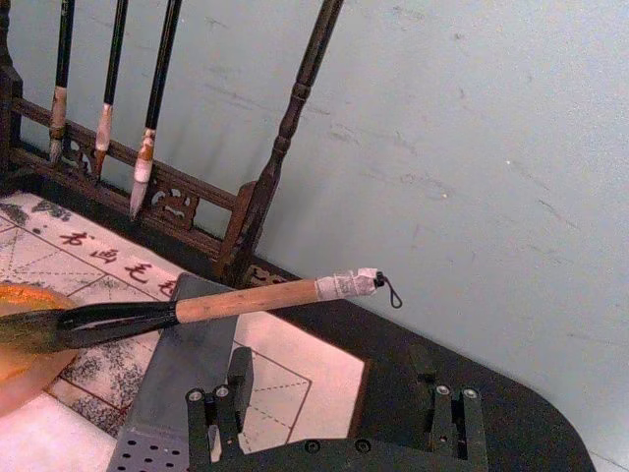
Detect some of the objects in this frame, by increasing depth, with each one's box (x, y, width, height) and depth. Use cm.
large calligraphy brush: [0, 268, 390, 84]; 21.4 cm
large calligraphy brush: [130, 0, 52, 220]; 30.8 cm
large calligraphy brush: [93, 0, 36, 179]; 31.0 cm
calligraphy practice mat: [0, 193, 364, 260]; 31.2 cm
large calligraphy brush: [49, 0, 26, 164]; 31.4 cm
dark wooden brush rack: [0, 0, 342, 287]; 33.3 cm

